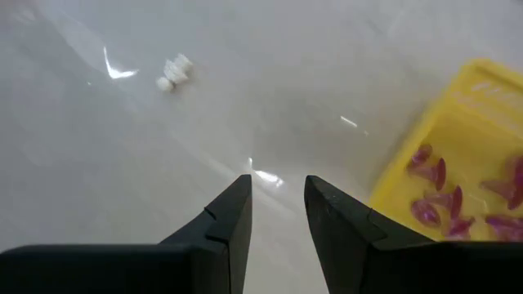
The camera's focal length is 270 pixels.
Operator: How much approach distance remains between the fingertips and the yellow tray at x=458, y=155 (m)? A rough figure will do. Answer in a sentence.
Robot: The fingertips would draw even with the yellow tray at x=458, y=155 after a forward move of 0.08 meters.
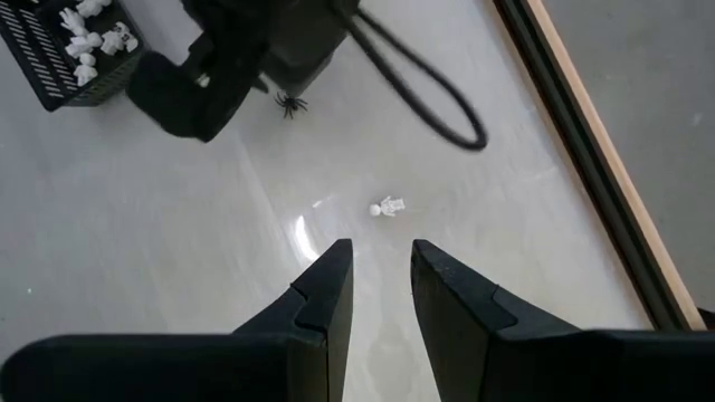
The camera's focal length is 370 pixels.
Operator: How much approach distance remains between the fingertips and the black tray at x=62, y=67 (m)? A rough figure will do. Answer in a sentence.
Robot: The fingertips would draw even with the black tray at x=62, y=67 after a forward move of 0.31 meters.
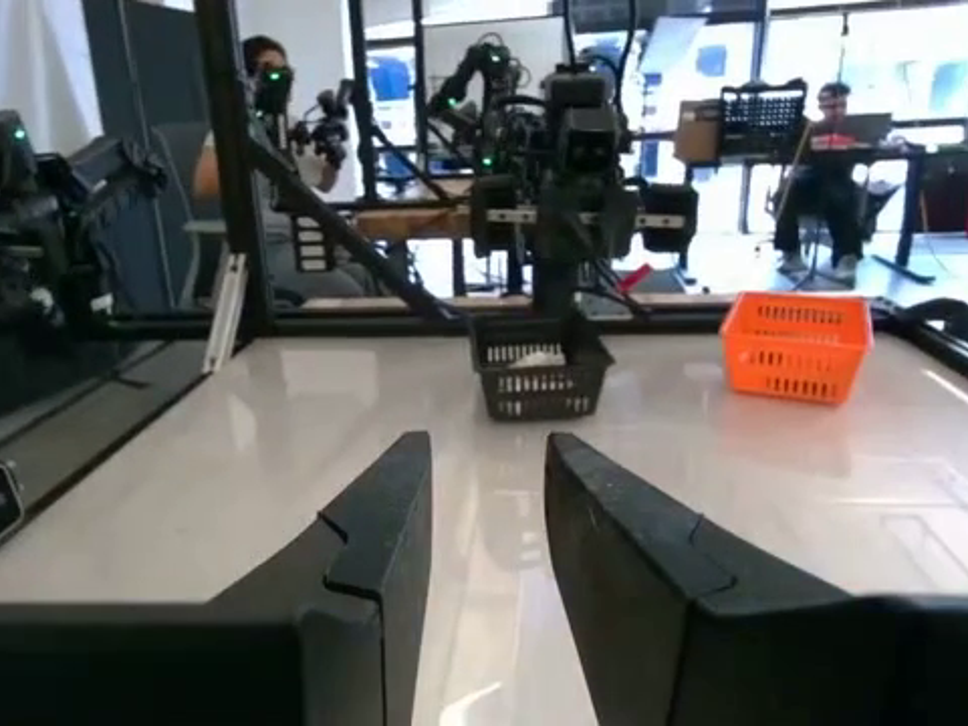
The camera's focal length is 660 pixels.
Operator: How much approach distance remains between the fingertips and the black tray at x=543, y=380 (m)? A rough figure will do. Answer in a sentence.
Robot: The fingertips would draw even with the black tray at x=543, y=380 after a forward move of 0.40 meters.
